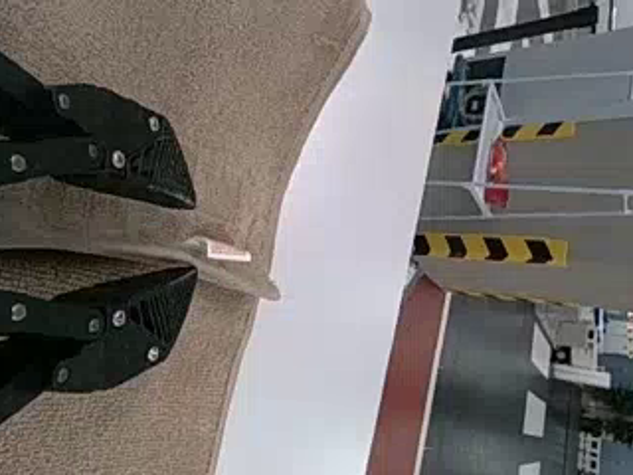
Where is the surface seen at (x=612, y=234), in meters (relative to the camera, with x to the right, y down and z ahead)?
(1.216, -0.012, 1.681)

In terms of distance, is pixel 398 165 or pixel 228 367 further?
pixel 398 165

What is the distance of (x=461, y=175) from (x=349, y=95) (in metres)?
1.963

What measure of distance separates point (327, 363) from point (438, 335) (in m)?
2.671

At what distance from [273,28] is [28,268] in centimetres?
18.9

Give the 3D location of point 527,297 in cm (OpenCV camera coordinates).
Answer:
(122.1, 34.9, 240.9)

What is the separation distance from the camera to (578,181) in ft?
6.033

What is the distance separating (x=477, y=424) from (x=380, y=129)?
3.978 metres

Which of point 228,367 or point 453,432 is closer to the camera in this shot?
point 228,367

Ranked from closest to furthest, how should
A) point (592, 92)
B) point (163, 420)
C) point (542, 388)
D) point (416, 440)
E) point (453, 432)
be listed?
1. point (163, 420)
2. point (592, 92)
3. point (416, 440)
4. point (453, 432)
5. point (542, 388)

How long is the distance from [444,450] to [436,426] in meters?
0.296

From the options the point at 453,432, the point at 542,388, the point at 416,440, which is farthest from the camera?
the point at 542,388

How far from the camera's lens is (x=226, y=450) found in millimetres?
269

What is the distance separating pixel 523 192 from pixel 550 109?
0.469m

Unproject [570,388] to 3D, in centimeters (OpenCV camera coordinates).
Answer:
(582.0, 346.7, 943.4)

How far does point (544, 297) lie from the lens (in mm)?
2330

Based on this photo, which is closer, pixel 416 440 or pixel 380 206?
pixel 380 206

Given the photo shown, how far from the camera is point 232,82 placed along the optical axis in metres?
0.248

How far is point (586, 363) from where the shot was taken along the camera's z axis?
24.798ft

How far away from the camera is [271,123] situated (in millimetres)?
267

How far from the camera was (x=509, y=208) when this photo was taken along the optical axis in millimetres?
1940

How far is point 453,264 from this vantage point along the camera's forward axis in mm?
2204

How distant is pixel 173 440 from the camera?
230 millimetres
